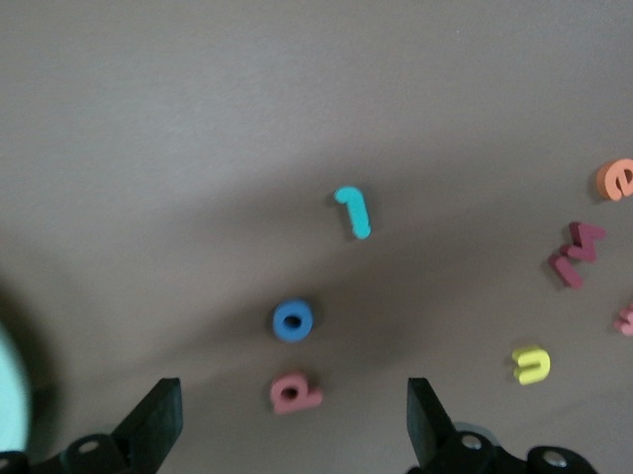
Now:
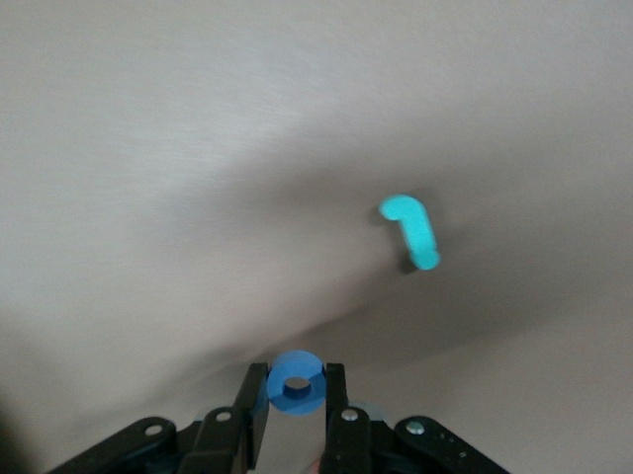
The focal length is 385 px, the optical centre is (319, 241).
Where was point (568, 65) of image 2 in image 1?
[458, 110]
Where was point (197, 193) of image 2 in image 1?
[208, 175]
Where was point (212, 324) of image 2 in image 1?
[210, 270]
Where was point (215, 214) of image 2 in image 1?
[219, 191]
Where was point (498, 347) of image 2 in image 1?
[410, 295]
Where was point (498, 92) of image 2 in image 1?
[414, 123]
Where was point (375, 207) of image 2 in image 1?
[331, 194]
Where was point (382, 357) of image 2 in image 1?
[330, 300]
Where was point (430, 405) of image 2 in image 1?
[362, 336]
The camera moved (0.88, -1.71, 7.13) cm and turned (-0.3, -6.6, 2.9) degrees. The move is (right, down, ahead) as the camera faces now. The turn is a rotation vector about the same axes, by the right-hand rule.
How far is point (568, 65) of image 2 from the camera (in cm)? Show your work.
Match in image 1: (458, 110)
Lens distortion: small
With the camera's turn undone = (458, 110) rotated by (0.3, 6.6, -2.9) degrees = (503, 93)
Shift in x = 503 − 568 = -65 px
Pixels from centre = 503 − 319 = 184 px
Depth = (focal length × move right − pixels from centre × move ahead) / shift = (385 × 0.88 − 184 × 7.13) / (-65) = (338.8 − 1311.92) / (-65) = -973.12 / (-65) = 15.0 cm
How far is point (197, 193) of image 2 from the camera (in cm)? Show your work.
Match in image 1: (208, 175)
Lens distortion: small
With the camera's turn undone = (208, 175) rotated by (0.3, 6.6, -2.9) degrees = (251, 179)
Shift in x = 251 − 197 = 54 px
Pixels from centre = 251 − 319 = -68 px
Depth = (focal length × move right − pixels from centre × move ahead) / shift = (385 × 0.88 − (-68) × 7.13) / 54 = (338.8 − (-484.84)) / 54 = 823.64 / 54 = 15.3 cm
